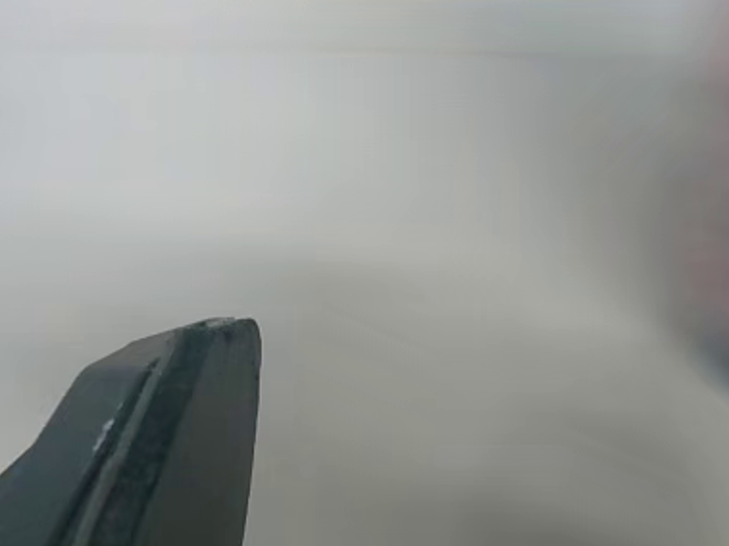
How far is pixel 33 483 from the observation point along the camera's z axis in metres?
0.064

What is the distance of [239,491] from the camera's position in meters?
0.088

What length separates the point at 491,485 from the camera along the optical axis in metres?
0.118

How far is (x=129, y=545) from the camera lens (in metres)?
0.061

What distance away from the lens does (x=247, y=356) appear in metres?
0.097

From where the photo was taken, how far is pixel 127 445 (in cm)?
6.6
